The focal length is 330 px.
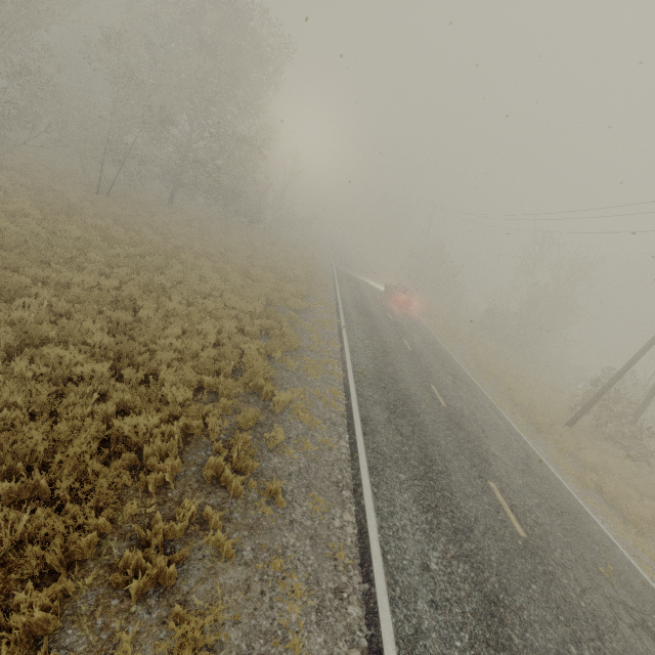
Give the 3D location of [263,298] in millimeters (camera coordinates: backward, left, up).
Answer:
(-14680, 2867, 1307)

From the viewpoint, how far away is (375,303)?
77.3 feet

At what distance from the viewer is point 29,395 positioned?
5.38 meters

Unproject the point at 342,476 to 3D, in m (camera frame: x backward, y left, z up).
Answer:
(-6.78, -0.31, -3.08)

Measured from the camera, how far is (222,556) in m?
4.50

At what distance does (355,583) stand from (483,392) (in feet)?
41.4

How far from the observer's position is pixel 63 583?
3.44 meters

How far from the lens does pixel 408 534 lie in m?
5.88

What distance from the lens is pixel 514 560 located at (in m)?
6.26

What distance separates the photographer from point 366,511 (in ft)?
19.9

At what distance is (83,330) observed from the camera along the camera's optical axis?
24.1 feet

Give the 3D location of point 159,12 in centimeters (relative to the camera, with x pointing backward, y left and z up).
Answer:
(-1941, 998, 1865)

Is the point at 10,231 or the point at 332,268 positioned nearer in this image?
the point at 10,231

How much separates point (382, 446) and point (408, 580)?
10.2 feet

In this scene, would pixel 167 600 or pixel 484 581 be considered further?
pixel 484 581

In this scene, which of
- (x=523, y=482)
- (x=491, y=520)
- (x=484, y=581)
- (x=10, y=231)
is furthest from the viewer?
(x=10, y=231)

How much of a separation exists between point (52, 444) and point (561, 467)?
14.5 meters

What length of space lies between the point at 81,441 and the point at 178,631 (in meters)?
2.94

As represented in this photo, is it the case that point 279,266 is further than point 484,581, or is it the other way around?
point 279,266

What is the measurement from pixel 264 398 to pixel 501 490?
640 centimetres

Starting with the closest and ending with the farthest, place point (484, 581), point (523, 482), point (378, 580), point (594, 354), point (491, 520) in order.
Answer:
point (378, 580) < point (484, 581) < point (491, 520) < point (523, 482) < point (594, 354)
